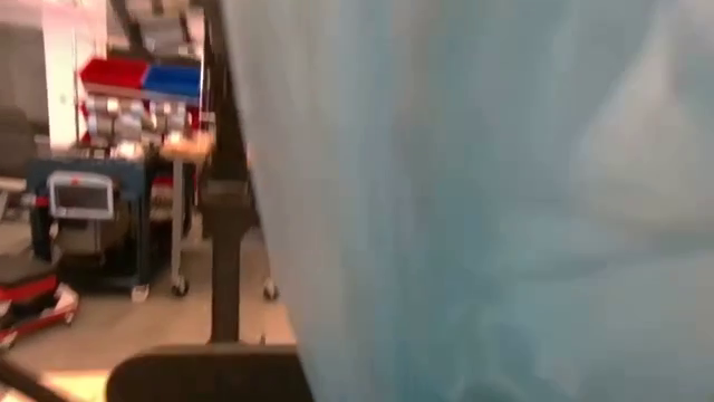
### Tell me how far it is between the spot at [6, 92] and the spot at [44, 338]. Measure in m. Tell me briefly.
That's roughly 3.04 m.

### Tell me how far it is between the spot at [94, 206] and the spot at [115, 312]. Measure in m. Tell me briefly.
That's roughly 0.64 m.

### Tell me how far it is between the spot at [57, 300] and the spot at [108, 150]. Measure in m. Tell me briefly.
That's roughly 0.88 m.

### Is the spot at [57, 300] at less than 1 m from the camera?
no

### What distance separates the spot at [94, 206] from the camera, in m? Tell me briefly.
I'd estimate 2.05 m.

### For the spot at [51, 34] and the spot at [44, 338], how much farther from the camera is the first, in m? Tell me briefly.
It's 1.62 m farther away.

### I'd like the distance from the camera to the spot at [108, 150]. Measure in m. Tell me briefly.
The depth is 2.09 m.

